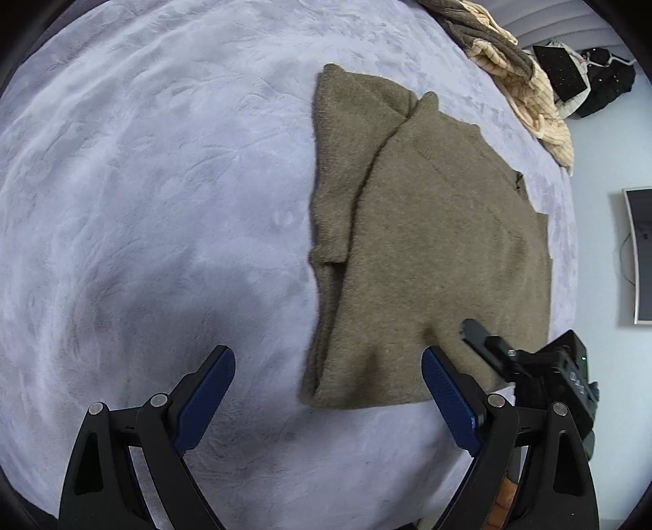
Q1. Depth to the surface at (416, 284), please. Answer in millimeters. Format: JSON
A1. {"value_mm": 187}

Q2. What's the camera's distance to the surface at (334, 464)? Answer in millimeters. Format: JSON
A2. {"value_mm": 158}

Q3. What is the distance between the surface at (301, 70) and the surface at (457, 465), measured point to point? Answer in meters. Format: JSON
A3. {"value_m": 0.461}

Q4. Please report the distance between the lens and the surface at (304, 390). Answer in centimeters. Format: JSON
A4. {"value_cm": 15.2}

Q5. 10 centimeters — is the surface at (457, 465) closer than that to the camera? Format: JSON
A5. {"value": false}

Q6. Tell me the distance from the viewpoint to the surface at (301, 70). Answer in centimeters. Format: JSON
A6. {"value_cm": 15.5}

